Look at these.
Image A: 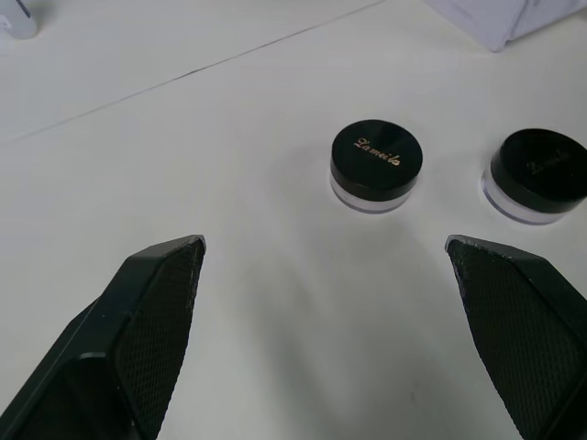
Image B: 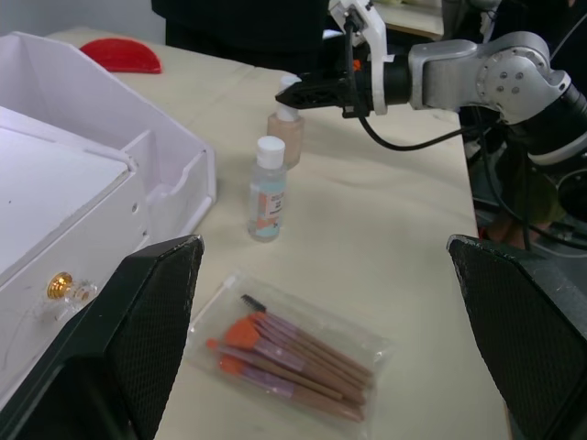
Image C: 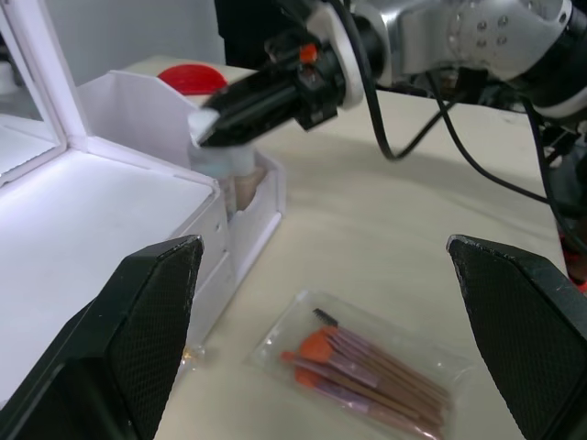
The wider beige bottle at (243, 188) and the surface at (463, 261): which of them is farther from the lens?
The wider beige bottle at (243, 188) is deeper.

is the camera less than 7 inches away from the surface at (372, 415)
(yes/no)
No

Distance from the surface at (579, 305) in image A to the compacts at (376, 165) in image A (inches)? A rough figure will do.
They're about 6 inches apart.

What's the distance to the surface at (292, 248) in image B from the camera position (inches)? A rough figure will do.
Its depth is about 14 inches.

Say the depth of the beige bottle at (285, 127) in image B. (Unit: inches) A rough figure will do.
Depth: 16 inches.

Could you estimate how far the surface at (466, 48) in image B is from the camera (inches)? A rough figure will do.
Somewhere near 13 inches.

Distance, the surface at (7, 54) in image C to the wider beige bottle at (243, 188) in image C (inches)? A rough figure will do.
I'd say 8 inches.

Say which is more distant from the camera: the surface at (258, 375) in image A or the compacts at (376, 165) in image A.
The compacts at (376, 165) in image A, it's more distant.

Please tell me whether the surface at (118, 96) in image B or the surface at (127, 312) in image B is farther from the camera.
The surface at (118, 96) in image B lies farther out.

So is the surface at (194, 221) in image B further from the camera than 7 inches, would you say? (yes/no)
Yes

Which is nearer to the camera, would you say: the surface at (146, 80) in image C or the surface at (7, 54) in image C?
That would be the surface at (7, 54) in image C.

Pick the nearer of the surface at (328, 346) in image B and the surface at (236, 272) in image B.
It's the surface at (328, 346) in image B.

